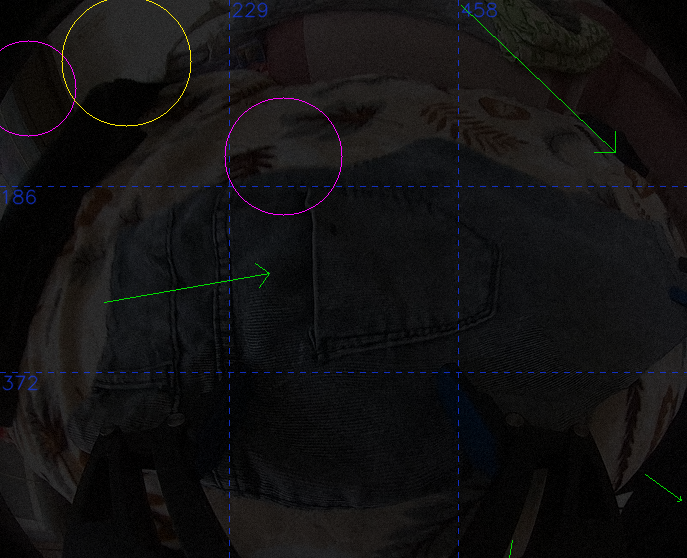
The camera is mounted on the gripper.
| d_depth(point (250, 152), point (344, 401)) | 13 cm |
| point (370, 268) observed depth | 12 cm |
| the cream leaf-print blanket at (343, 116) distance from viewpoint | 27 cm |
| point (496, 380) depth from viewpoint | 11 cm |
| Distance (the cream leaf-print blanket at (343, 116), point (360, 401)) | 31 cm |
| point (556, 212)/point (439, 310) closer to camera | point (439, 310) |
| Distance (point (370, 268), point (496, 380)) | 8 cm |
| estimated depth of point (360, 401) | 10 cm |
